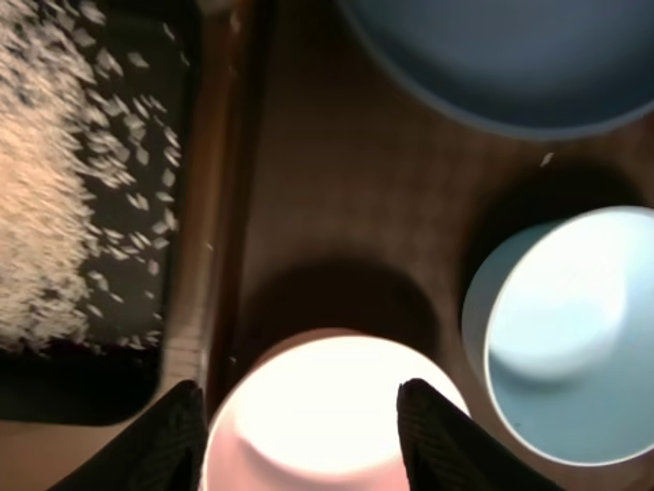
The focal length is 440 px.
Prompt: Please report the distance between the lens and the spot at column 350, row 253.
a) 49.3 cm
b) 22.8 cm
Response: b

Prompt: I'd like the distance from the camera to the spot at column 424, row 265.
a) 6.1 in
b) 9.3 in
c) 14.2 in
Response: b

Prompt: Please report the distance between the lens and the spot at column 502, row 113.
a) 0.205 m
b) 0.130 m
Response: a

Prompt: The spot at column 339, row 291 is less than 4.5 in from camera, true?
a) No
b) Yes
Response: a

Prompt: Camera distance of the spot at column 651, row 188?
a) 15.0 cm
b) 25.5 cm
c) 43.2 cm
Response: b

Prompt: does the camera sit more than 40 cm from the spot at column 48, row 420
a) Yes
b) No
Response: b

